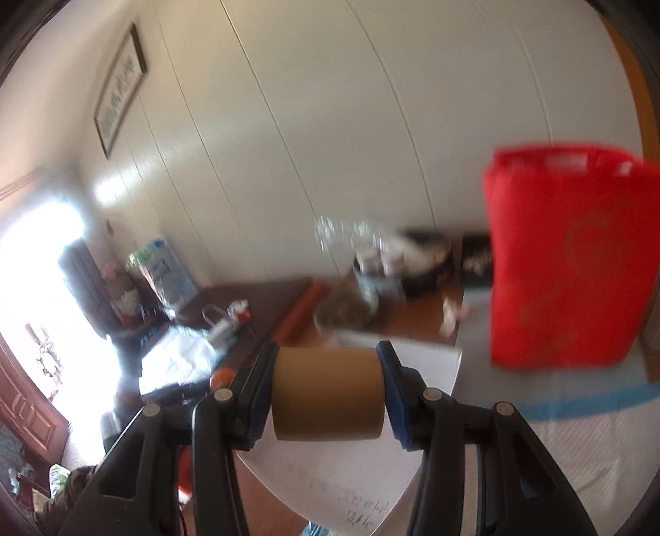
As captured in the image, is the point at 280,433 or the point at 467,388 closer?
the point at 280,433

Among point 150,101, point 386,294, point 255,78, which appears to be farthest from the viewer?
point 150,101

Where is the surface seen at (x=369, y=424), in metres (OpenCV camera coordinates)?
(0.017, 0.060, 0.091)

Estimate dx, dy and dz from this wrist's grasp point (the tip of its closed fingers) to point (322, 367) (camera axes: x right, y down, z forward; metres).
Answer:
(-0.003, 0.000, -0.027)

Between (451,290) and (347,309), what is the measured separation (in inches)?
9.74

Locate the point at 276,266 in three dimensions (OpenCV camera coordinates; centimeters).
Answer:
(-22.6, -5.1, 110.8)

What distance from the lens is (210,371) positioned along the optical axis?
2.288 feet

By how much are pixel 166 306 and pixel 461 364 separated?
5.661 ft

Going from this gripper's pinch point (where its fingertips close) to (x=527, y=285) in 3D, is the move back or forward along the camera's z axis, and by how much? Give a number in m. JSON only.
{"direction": "forward", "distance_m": 0.086}

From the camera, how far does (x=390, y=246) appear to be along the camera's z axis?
1.919 feet

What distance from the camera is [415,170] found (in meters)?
0.619

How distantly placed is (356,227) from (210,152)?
0.708 metres

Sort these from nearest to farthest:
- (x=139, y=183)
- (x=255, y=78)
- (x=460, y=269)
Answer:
(x=460, y=269) < (x=255, y=78) < (x=139, y=183)

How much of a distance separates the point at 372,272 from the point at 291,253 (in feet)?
1.680

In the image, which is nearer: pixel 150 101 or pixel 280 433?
pixel 280 433

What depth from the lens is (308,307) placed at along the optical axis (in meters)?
0.902

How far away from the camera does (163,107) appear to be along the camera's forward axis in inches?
32.68

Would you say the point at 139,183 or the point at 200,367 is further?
the point at 139,183

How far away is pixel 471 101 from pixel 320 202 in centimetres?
56.5

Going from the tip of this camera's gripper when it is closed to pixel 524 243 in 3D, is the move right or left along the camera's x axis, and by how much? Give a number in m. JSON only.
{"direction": "right", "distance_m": 0.194}

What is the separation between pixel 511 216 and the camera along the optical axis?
19.2cm

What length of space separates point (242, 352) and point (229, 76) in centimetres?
95.6

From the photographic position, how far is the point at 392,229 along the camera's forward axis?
759 millimetres

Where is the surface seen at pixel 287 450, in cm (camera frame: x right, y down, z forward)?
(-6.4, 27.2, 33.4)

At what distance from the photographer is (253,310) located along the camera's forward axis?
0.941 metres

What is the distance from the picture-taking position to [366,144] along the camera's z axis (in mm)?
636

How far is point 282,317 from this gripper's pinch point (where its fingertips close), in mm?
736
